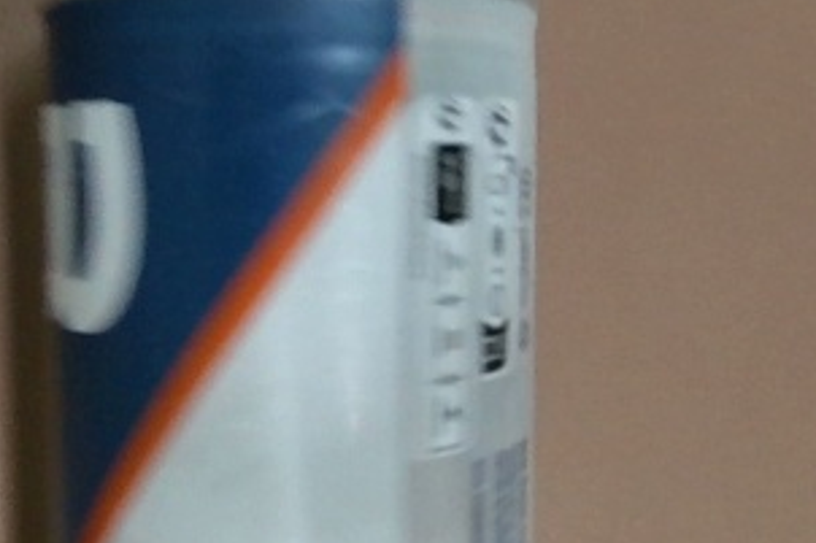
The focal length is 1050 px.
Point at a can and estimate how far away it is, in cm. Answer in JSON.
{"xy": [287, 449], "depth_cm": 13.1}
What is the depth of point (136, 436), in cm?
13.5
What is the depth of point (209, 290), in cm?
13.1
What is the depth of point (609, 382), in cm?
23.5
